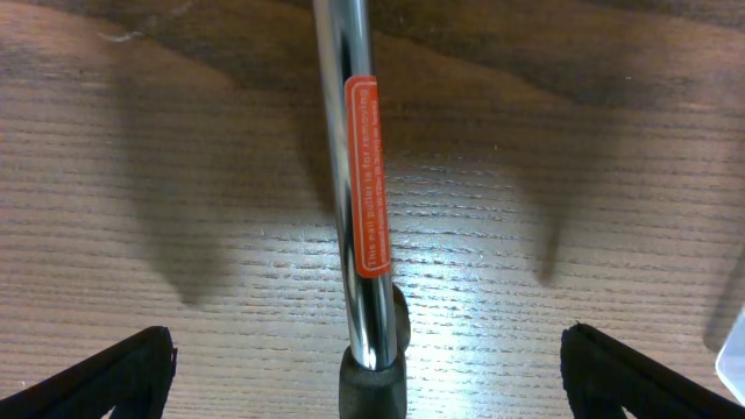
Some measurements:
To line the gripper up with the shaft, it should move 0 inches left and 3 inches up.
